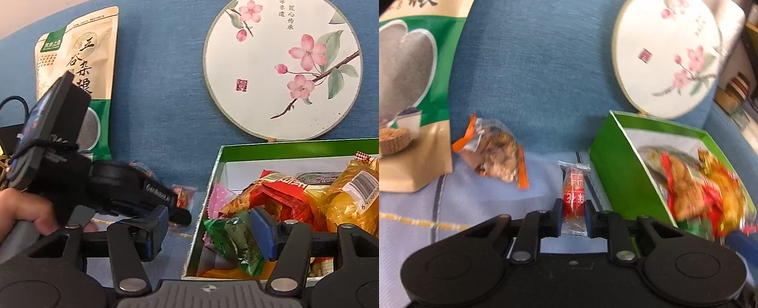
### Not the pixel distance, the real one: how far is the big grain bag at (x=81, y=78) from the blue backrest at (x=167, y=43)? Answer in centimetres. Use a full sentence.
The Euclidean distance from the big grain bag at (x=81, y=78) to the blue backrest at (x=167, y=43) measures 13.8 centimeters.

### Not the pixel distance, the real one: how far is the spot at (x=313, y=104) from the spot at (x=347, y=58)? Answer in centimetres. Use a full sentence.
The Euclidean distance from the spot at (x=313, y=104) to the spot at (x=347, y=58) measures 7.5 centimeters.

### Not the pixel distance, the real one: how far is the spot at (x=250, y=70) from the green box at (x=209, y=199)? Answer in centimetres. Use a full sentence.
The Euclidean distance from the spot at (x=250, y=70) to the green box at (x=209, y=199) measures 17.1 centimeters.

